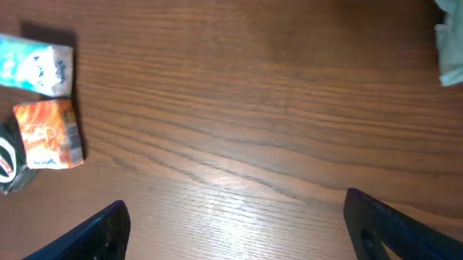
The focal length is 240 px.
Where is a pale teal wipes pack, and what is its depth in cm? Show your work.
Position in the image: (36, 61)
Opposite edges: (30, 90), (39, 42)
Span in the image = √((39 − 30)² + (90 − 42)²) = 49 px
Actual span ≈ 5.0 cm
Distance from the camera = focal length × actual span / span in the image = 240 × 5.0 / 49 = 24.5 cm
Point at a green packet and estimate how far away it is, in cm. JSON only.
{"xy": [17, 174], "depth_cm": 26.4}
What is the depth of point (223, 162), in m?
0.235
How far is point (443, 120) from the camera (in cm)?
18.8
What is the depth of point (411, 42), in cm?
18.4
